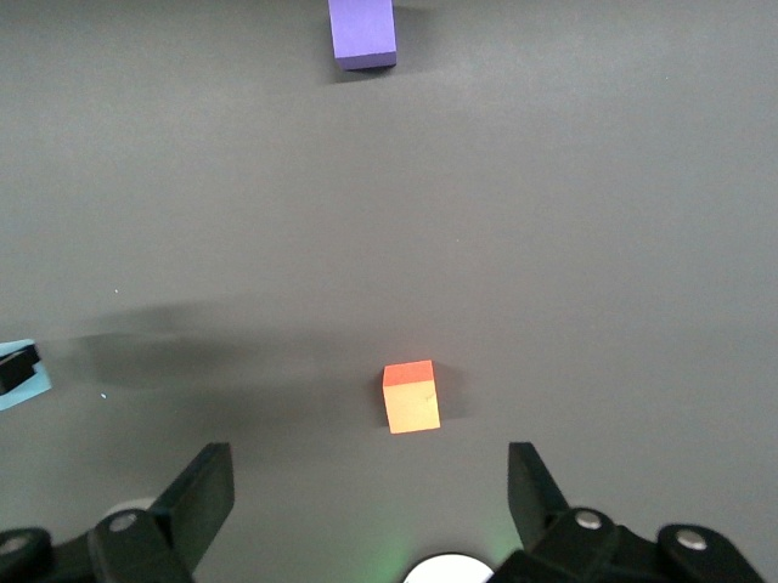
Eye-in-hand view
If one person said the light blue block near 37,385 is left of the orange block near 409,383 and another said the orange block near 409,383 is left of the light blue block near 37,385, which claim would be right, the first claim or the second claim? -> The first claim.
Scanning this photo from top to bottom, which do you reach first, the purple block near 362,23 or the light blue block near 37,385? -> The purple block.
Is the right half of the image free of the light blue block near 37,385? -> Yes.
